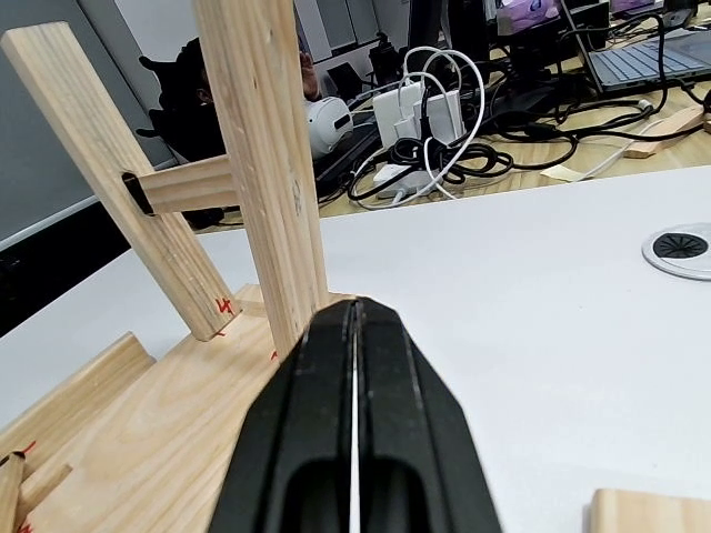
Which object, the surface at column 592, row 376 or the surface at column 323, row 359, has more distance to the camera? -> the surface at column 592, row 376
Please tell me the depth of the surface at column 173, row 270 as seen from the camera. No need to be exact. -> 0.24 m
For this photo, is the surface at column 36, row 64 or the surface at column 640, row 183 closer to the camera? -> the surface at column 36, row 64
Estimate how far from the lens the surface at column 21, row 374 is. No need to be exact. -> 0.35 m
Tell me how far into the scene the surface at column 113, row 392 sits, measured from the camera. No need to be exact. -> 0.26 m
